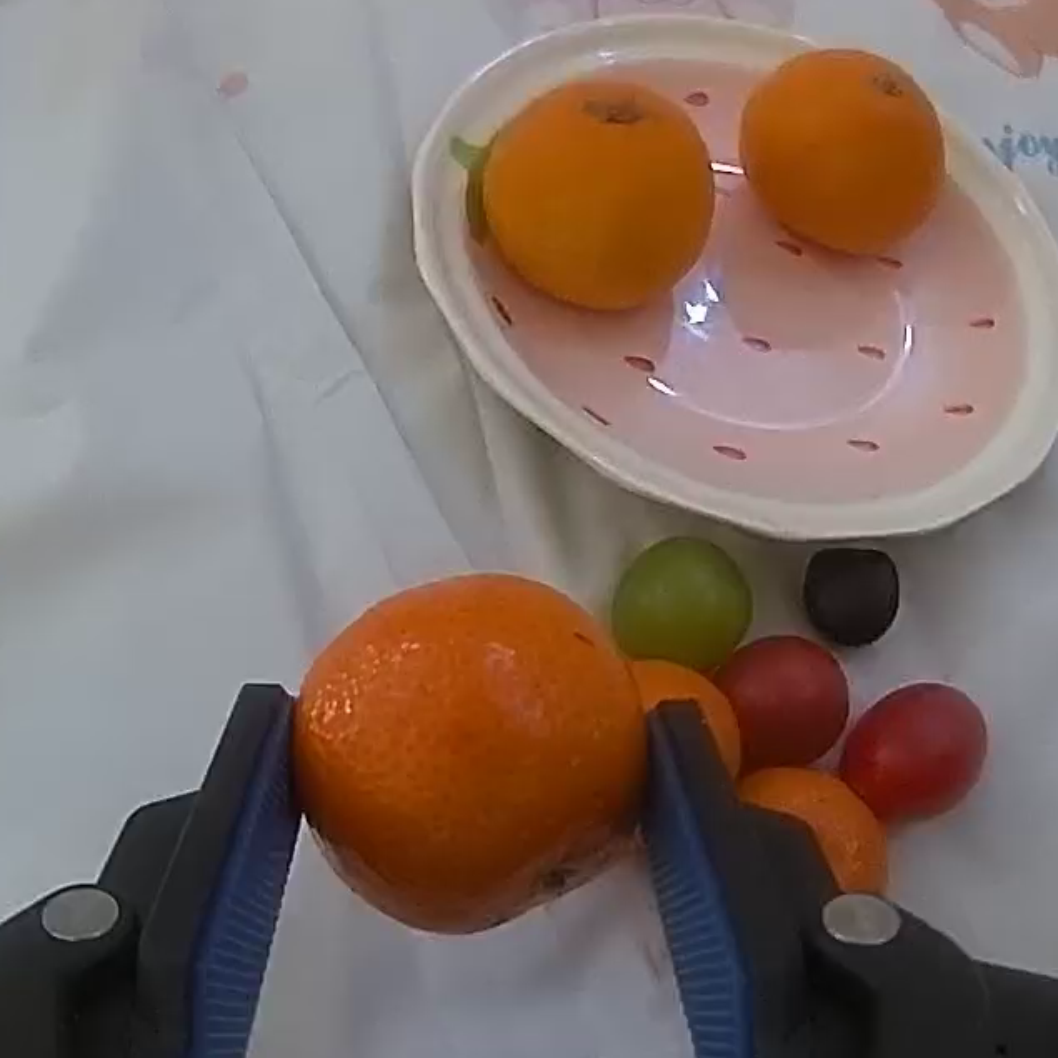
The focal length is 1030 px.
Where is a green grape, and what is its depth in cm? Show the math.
Position in the image: (678, 592)
Edges: (616, 587), (752, 617)
Apparent span = sqrt((752 - 616)^2 + (617 - 587)^2) = 139 px
Real span: about 3.2 cm
Distance from the camera = focal length * real span / apparent span = 1030 * 3.2 / 139 = 23.7 cm
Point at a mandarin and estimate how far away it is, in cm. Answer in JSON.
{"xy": [470, 752], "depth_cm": 10.2}
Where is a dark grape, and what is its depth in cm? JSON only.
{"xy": [852, 592], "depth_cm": 22.9}
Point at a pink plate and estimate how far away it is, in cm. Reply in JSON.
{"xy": [880, 460], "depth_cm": 25.9}
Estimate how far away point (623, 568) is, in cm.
23.9
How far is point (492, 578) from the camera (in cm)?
12.1
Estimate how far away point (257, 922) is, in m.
0.089
